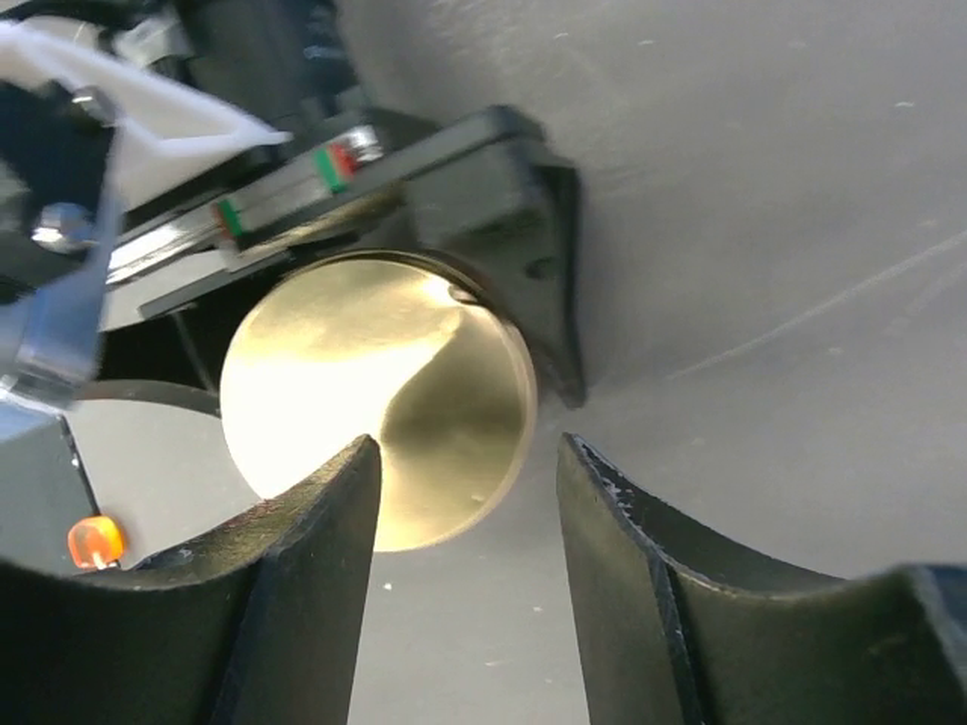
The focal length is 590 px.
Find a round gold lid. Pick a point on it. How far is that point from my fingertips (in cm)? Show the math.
Where the fingertips would meet: at (468, 448), depth ~ 14.9 cm
Round gold lid: at (370, 346), depth ~ 15.5 cm
Forward = object depth - fingertip depth = 15.5 - 14.9 = 0.6 cm
Right of the fingertips ~ -2.6 cm
Down from the fingertips ~ -2.6 cm
Total distance = sqrt(forward**2 + right**2 + down**2) = sqrt(0.6**2 + (-2.6)**2 + (-2.6)**2) = 3.7 cm
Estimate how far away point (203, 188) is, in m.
0.113
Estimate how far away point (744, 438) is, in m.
0.208
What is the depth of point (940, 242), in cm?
18.4
